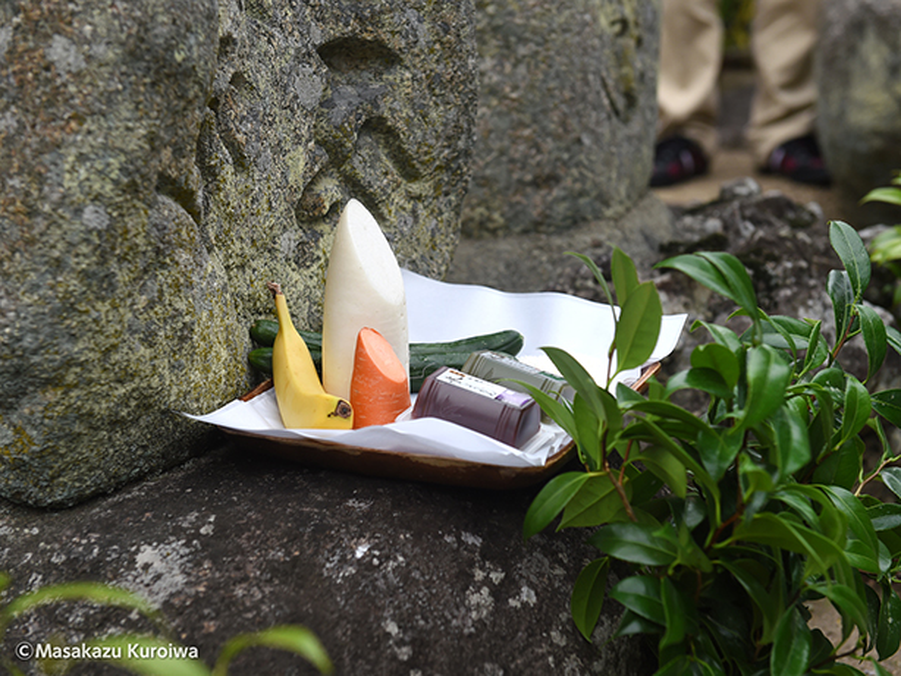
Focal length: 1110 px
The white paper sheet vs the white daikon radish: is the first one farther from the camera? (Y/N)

Y.

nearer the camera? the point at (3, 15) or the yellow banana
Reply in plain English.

Of the point at (3, 15) and the yellow banana, nearest the camera position is the point at (3, 15).

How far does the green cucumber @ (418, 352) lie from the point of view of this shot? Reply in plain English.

The distance between the lens and the green cucumber @ (418, 352) is 35.0 inches.

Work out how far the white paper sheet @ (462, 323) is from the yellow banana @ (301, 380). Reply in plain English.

The segment joining the white paper sheet @ (462, 323) and the yellow banana @ (301, 380) has a length of 7.8 inches.

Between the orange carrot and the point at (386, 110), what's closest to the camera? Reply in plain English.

Comparing how far the orange carrot and the point at (386, 110) are from the camera, the nearer is the orange carrot.

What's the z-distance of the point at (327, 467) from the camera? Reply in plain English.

From where the picture was taken, the point at (327, 467) is about 30.6 inches away.

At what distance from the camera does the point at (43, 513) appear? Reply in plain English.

Relative to the camera, the point at (43, 513) sits at a depth of 29.4 inches.

